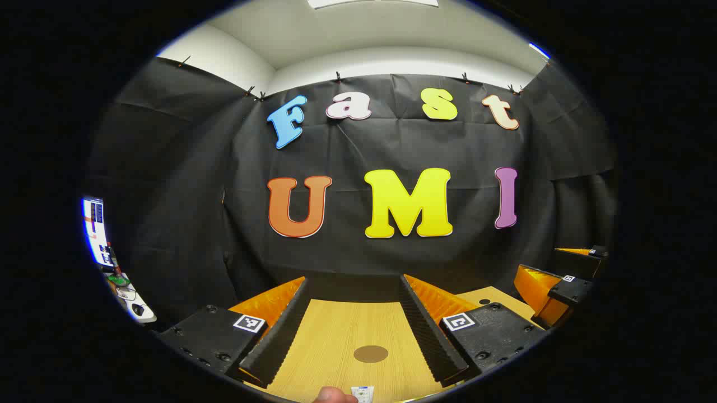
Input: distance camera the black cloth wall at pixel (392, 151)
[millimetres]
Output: 722 mm
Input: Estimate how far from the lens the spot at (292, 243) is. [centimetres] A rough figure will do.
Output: 66 cm
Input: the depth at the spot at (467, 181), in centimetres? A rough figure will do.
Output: 64 cm
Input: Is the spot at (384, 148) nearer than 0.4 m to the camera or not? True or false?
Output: false
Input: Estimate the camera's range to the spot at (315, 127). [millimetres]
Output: 798 mm
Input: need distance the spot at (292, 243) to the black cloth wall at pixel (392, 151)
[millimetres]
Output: 600 mm
